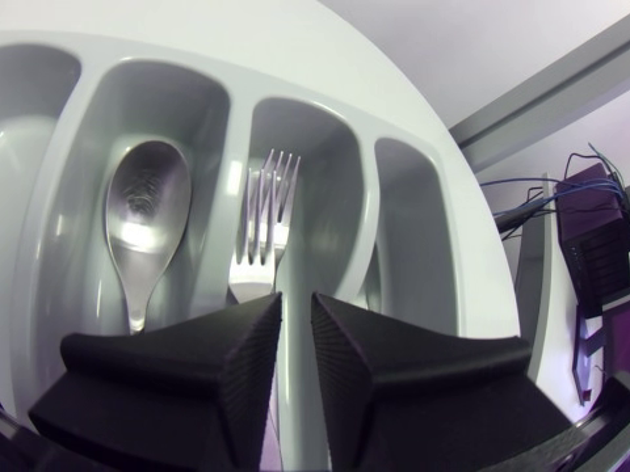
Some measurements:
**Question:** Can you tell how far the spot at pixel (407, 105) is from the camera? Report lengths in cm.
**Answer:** 29.8 cm from the camera.

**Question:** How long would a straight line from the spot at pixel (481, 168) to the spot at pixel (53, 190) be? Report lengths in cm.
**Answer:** I'd say 42.8 cm.

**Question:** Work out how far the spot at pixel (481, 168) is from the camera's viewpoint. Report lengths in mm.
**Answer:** Around 353 mm.

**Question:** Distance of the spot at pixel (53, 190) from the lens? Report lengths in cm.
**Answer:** It's roughly 6.4 cm from the lens.

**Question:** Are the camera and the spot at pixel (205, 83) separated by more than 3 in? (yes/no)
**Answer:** yes

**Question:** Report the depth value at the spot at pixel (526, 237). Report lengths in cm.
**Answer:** Somewhere near 65.1 cm.

